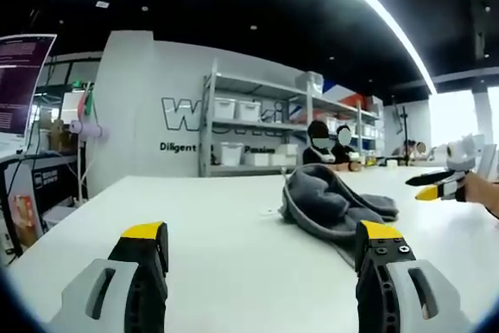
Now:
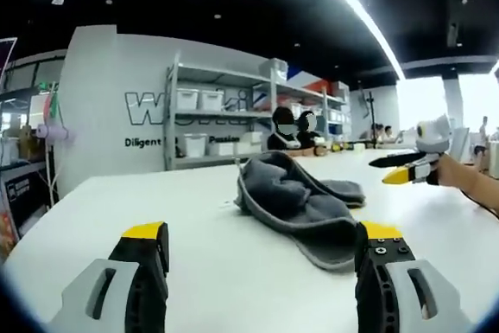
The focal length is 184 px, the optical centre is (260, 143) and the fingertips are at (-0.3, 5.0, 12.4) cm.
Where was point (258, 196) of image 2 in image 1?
[304, 206]
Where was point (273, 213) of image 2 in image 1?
[317, 222]
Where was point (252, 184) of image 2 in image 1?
[297, 195]
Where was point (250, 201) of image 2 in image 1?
[296, 210]
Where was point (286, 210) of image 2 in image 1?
[327, 220]
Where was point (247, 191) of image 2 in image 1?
[292, 201]
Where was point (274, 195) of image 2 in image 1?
[321, 205]
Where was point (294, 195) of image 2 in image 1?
[337, 207]
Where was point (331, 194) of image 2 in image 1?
[368, 207]
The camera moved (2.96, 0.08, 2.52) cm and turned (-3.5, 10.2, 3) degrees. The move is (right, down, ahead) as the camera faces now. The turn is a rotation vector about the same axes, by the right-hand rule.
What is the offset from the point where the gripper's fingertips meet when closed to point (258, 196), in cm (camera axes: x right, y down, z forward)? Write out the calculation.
Match in image 1: (304, 206)
Lens distortion: too large to triangulate
Depth by eye: about 31.4 cm
Right of the camera: about -0.3 cm
Down from the camera: about 9.3 cm
From the fingertips = (right, down, depth) - fingertips = (-0.3, 9.3, 31.4) - (-0.3, 5.0, 12.4) = (0.0, 4.3, 19.0) cm
Is that point where the fingertips would close? no
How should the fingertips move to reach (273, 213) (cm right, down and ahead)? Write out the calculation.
Match in image 1: (317, 222)
Lens distortion: too large to triangulate
Depth by eye: about 30.4 cm
Right of the camera: about 2.3 cm
Down from the camera: about 12.2 cm
From the fingertips = (right, down, depth) - fingertips = (2.3, 12.2, 30.4) - (-0.3, 5.0, 12.4) = (2.6, 7.2, 18.0) cm
Is that point where the fingertips would close? no
